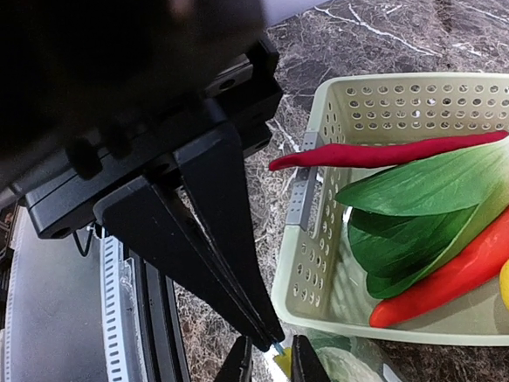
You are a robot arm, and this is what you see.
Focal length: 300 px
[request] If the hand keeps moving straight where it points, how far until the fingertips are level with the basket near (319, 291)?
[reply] Roughly 11.2 centimeters.
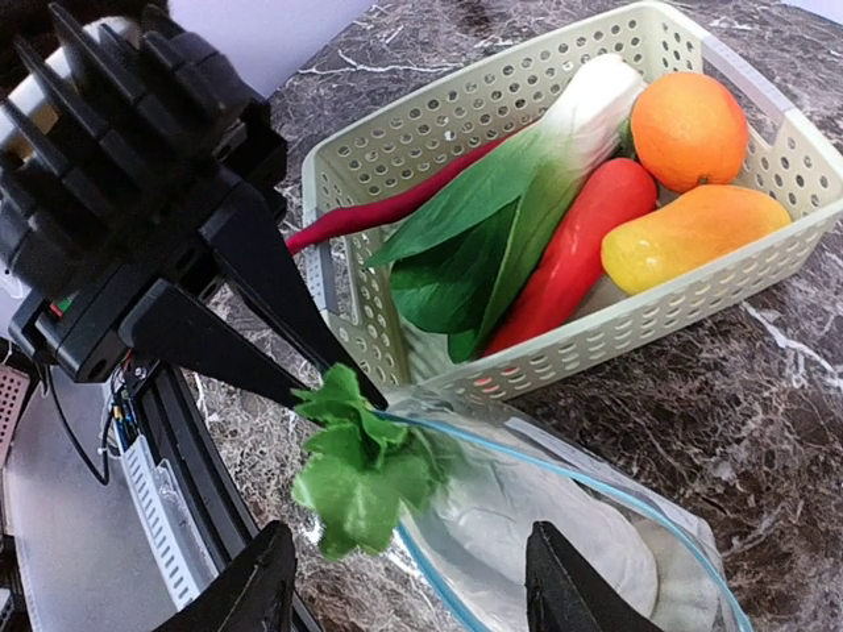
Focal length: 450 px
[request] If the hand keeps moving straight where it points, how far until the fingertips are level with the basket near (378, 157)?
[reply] Roughly 29.1 centimeters.
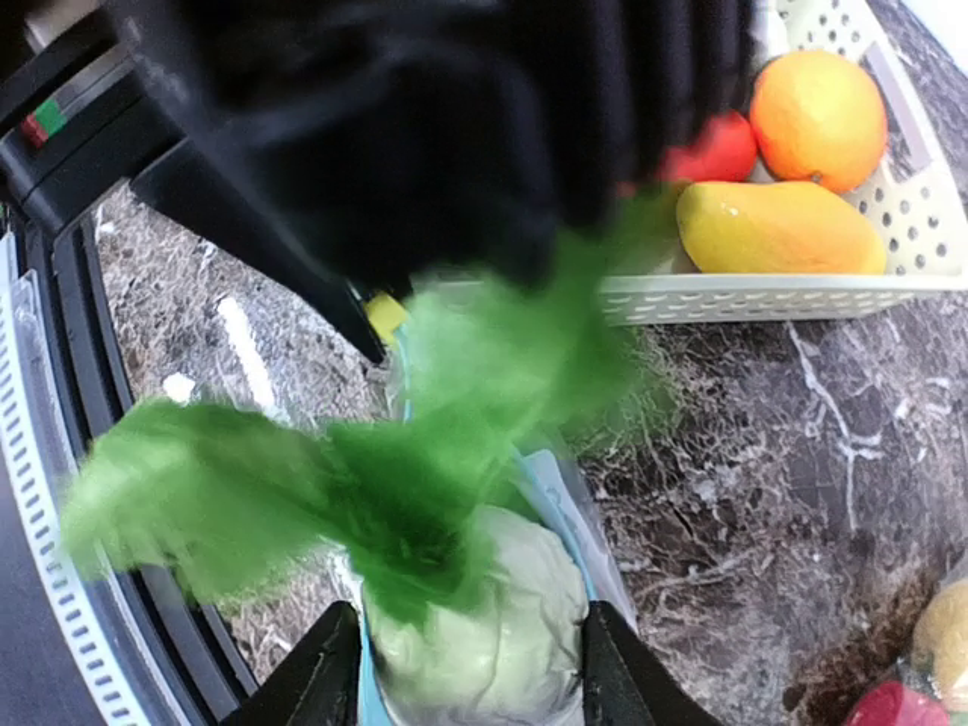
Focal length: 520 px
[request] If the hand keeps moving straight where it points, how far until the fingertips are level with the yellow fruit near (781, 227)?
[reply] Roughly 13.2 centimeters.
